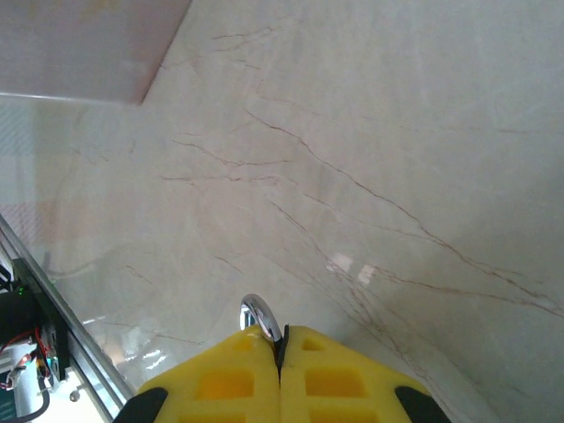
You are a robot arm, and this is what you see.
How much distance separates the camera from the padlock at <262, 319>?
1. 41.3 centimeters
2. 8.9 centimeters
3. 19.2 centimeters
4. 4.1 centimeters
2
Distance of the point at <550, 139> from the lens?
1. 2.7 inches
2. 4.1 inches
1
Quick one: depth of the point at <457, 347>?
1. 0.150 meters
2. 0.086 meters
2
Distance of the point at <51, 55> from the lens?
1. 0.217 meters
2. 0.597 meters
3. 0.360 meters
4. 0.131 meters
4
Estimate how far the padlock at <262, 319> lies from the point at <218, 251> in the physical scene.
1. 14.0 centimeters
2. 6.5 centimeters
2
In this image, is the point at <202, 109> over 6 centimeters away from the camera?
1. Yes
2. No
1
